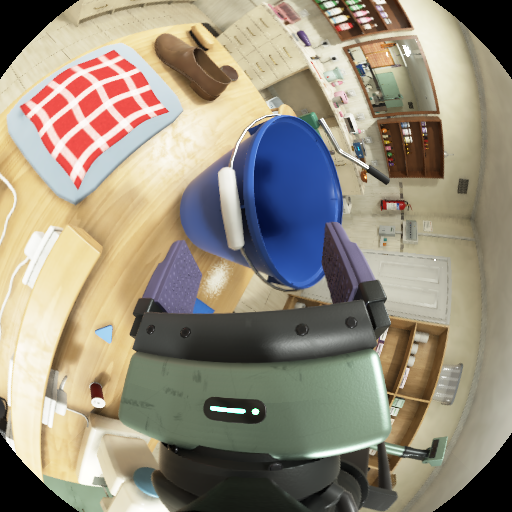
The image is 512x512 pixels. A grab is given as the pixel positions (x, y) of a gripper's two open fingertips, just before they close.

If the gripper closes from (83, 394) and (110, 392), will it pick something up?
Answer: Yes

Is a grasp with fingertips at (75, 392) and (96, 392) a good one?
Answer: No

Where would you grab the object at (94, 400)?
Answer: [[86, 393], [107, 394]]

